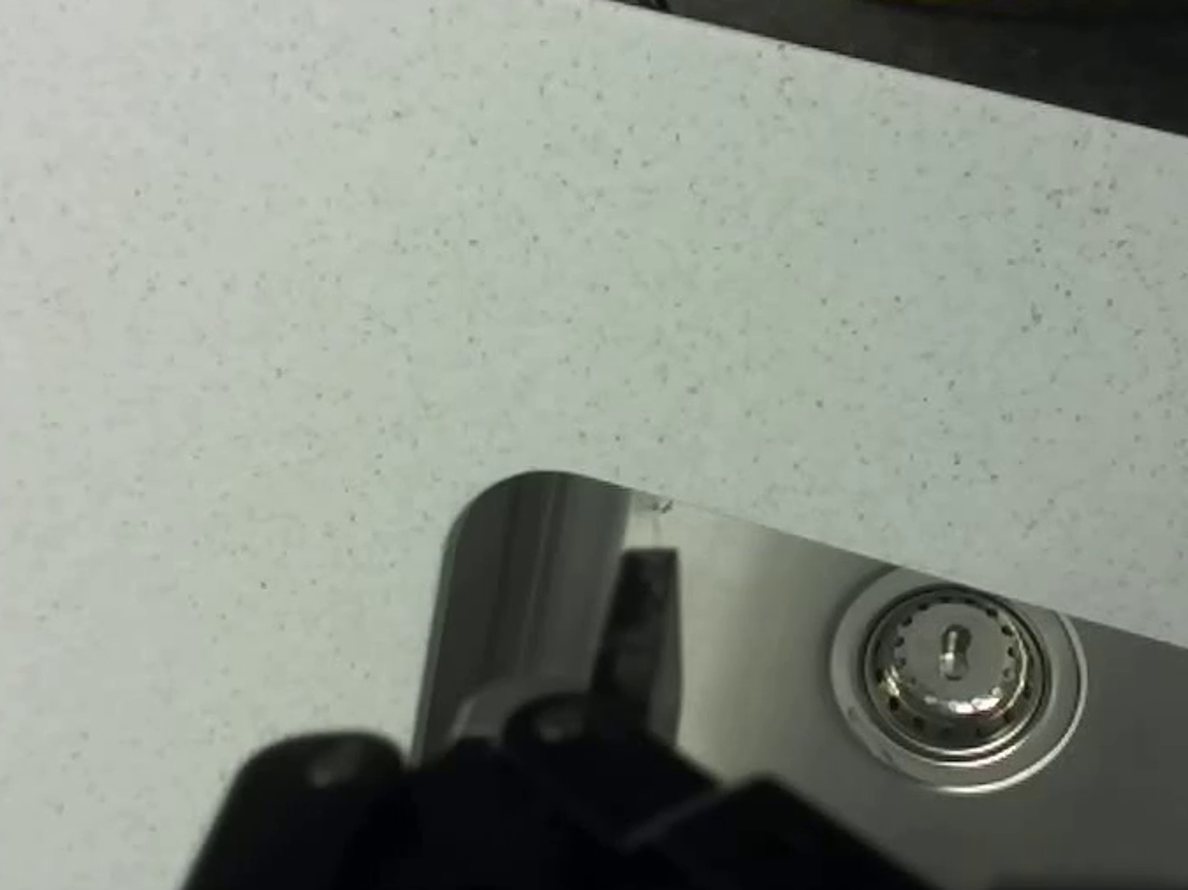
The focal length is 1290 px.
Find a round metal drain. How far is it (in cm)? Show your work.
Pixel: (956, 671)
Opposite edges: (833, 652), (1075, 722)
Apparent size = sqrt((1075 - 833)^2 + (722 - 652)^2) = 252 px
True size ≈ 11.6 cm
Distance from the camera = focal length * true size / apparent size = 1290 * 11.6 / 252 = 59.4 cm
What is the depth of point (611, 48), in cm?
40.1
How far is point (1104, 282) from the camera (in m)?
0.389
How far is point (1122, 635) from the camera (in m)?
0.583
